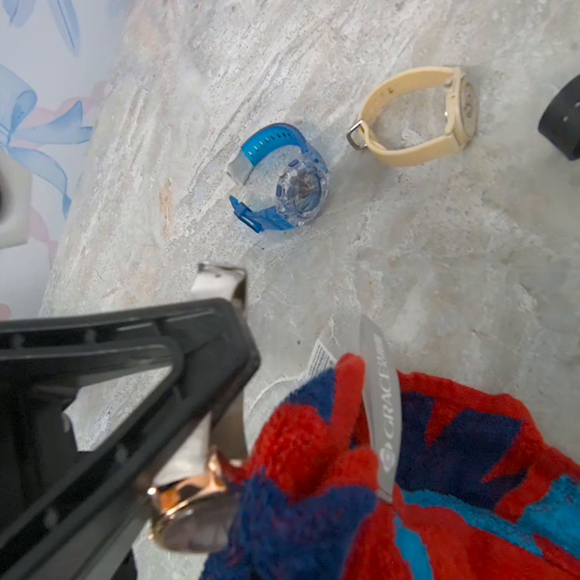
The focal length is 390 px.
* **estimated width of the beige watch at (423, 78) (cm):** 8
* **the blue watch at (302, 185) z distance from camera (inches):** 10
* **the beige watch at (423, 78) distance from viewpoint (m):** 0.23
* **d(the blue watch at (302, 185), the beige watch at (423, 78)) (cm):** 9
